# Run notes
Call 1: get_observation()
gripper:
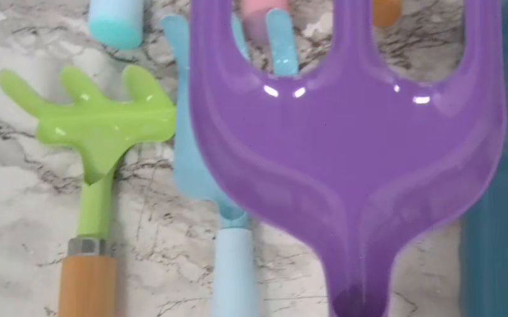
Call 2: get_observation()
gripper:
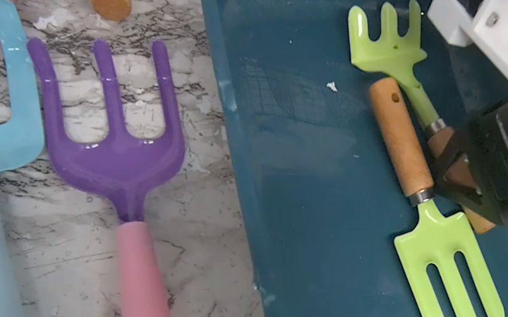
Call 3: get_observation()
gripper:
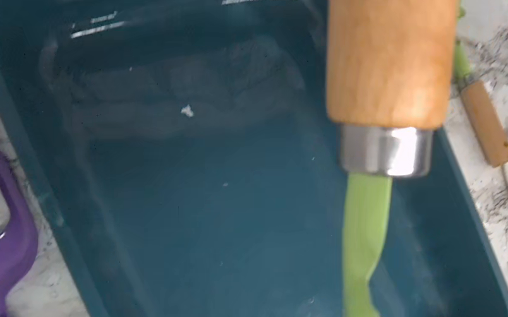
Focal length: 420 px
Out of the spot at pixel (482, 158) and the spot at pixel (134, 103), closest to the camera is the spot at pixel (134, 103).
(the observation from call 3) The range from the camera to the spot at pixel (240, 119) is 341 mm.
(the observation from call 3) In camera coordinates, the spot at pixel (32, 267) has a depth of 283 mm.
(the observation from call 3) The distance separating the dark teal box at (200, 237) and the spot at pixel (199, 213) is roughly 16 mm.
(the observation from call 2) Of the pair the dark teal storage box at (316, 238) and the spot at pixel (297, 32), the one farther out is the spot at pixel (297, 32).
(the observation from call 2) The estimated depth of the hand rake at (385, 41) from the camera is 336 mm.
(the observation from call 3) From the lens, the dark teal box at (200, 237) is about 311 mm away.
